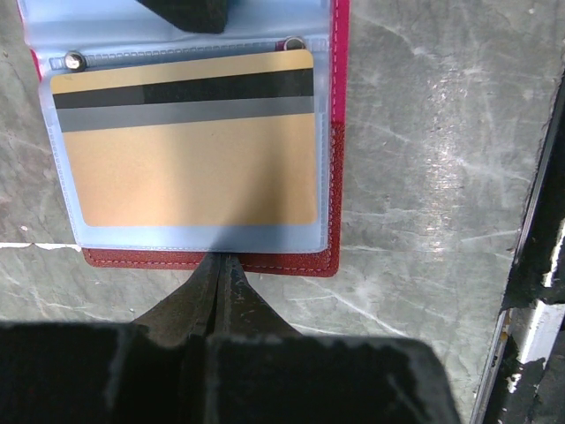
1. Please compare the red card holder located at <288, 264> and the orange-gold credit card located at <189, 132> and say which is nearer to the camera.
the orange-gold credit card
